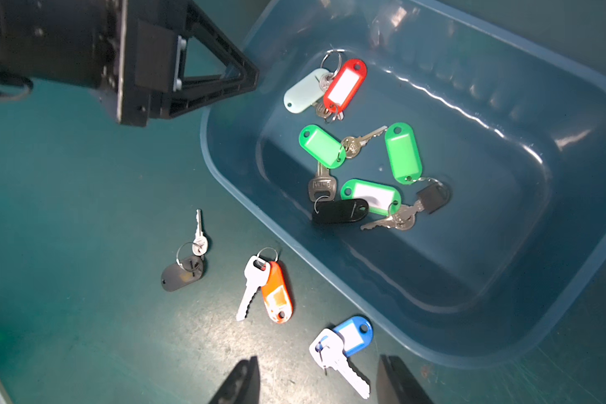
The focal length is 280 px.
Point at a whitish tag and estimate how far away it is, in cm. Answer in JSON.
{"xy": [302, 96], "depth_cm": 25.2}
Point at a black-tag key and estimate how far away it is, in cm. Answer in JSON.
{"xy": [182, 276], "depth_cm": 26.3}
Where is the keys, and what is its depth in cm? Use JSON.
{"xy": [353, 147], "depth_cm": 23.9}
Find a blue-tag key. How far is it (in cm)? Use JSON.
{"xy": [352, 335], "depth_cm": 21.7}
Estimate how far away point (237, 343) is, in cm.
24.1
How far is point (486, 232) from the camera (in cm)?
20.5
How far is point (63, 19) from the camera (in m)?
0.12
